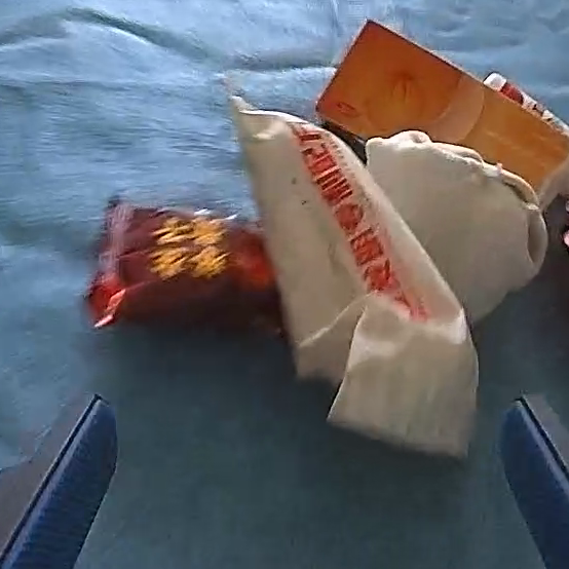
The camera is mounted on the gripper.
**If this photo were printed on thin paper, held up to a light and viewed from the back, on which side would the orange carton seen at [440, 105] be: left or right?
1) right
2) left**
2)

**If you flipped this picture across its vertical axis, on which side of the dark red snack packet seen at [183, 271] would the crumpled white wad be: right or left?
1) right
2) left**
2)

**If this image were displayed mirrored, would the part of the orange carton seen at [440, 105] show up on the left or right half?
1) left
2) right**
1)

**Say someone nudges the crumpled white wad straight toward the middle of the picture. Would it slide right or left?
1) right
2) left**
2)

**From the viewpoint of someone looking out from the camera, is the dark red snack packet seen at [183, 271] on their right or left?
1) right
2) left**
2)

